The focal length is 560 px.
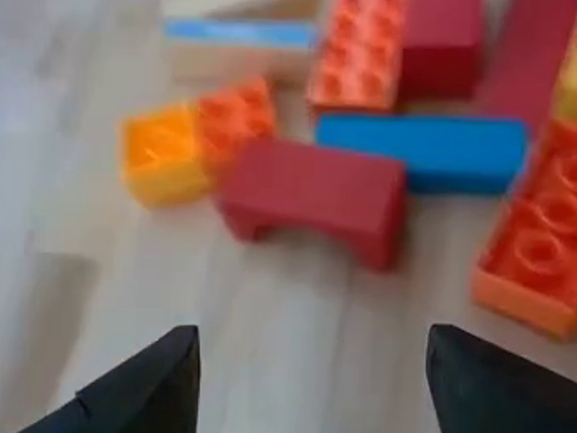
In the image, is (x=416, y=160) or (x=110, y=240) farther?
(x=110, y=240)

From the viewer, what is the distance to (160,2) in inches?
12.00

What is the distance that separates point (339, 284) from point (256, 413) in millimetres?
53

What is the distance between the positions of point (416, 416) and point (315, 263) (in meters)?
0.06

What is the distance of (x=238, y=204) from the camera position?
191mm

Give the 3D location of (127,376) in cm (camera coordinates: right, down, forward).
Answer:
(-2.3, 2.3, 7.8)

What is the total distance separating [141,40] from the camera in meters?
0.29

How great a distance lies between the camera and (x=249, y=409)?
18.3cm

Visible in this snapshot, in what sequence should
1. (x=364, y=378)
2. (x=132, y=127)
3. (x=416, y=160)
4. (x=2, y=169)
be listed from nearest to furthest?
(x=364, y=378) → (x=416, y=160) → (x=132, y=127) → (x=2, y=169)

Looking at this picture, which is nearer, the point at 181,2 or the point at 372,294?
the point at 372,294

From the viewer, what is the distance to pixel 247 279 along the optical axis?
20.9 centimetres

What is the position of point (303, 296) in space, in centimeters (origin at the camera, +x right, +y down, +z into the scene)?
(0.5, 2.9, 20.1)

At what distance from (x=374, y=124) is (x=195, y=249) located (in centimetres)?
8.4

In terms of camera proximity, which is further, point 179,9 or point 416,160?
point 179,9

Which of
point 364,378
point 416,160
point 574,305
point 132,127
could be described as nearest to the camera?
point 574,305

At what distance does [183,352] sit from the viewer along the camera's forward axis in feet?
0.29

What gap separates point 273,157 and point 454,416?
123 millimetres

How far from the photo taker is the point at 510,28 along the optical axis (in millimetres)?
228

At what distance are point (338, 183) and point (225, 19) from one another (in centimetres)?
12.6

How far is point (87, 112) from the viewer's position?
27.2 cm

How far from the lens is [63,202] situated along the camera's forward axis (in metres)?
0.25

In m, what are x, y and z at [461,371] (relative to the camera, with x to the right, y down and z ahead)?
(0.028, 0.025, 0.091)

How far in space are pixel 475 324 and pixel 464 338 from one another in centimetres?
9.4
